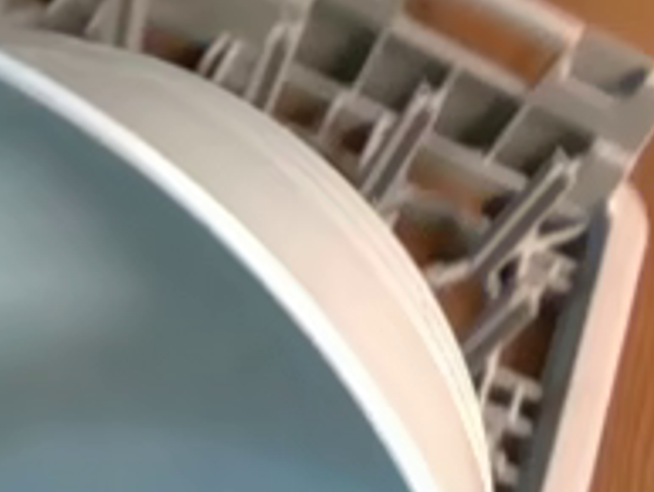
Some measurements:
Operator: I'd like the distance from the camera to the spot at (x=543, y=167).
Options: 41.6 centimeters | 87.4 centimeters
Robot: 41.6 centimeters
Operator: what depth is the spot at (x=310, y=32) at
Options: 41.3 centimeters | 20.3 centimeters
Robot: 41.3 centimeters
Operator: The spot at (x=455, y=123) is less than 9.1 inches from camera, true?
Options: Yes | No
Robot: No
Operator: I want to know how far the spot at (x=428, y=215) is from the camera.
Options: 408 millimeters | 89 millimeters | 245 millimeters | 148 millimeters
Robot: 408 millimeters
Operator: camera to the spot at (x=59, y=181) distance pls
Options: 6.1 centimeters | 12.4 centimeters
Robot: 12.4 centimeters
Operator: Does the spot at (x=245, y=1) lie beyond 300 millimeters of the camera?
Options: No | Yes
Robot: Yes
